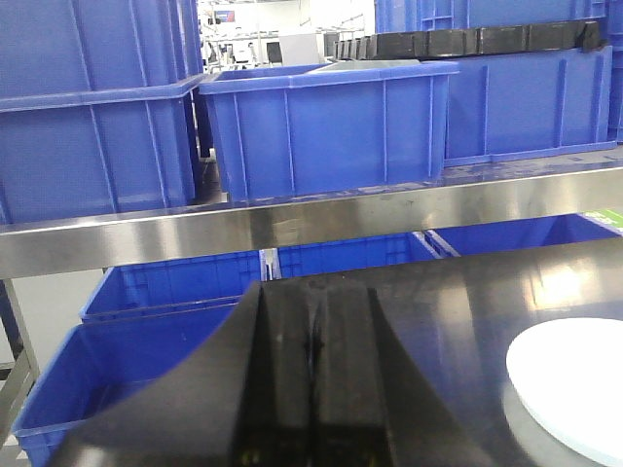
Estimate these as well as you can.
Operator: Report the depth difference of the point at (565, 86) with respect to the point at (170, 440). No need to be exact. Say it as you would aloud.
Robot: Twenty-eight inches.
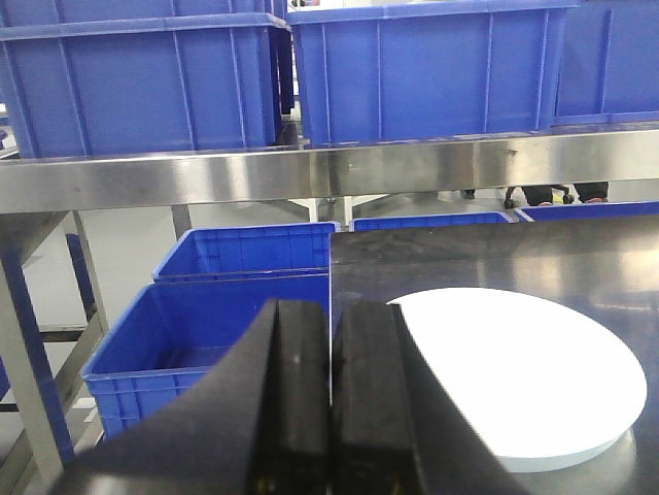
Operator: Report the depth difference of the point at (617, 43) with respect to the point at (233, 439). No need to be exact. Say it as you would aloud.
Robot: Twenty-five inches.
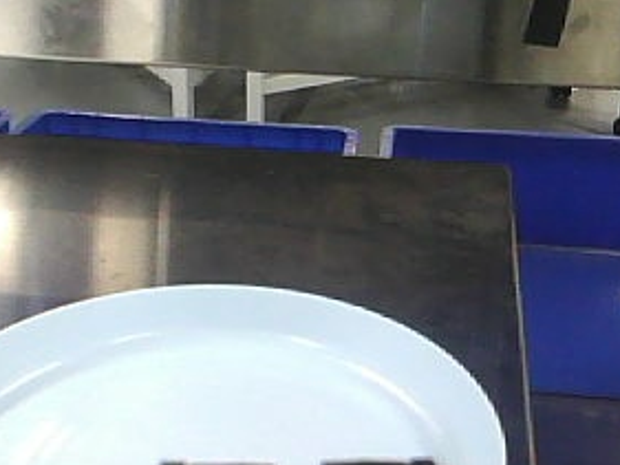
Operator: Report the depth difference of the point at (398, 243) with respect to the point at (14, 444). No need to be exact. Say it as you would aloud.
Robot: Six inches.
